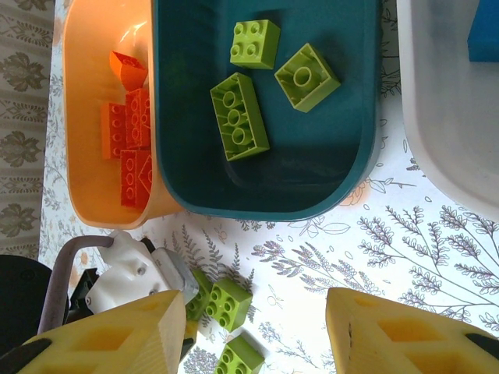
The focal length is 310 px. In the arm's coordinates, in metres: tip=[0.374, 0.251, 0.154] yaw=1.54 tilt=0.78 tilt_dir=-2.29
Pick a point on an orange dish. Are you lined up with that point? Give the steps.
Orange dish: pixel (86, 179)
Going straight down, the gripper lands at: (378, 242)
Gap right in the image ~ -0.304 m
Gap up in the image ~ 0.054 m
Image right, in the arm's axes = (cos(yaw), sin(yaw)) = (cos(1.54), sin(1.54)) = (0.031, 1.000)
Image up, in the arm's axes = (-sin(yaw), cos(yaw)) = (-1.000, 0.031)
Move = gap right * image right + gap up * image up = -0.304 * (0.031, 1.000) + 0.054 * (-1.000, 0.031) = (-0.063, -0.302) m
Target = tip + move = (0.374, 0.251) + (-0.063, -0.302) = (0.311, -0.051) m
Length of the move = sqrt((-0.063)**2 + (-0.302)**2) = 0.309 m
Lined up (within 0.02 m)? 0.309 >= 0.02, so no
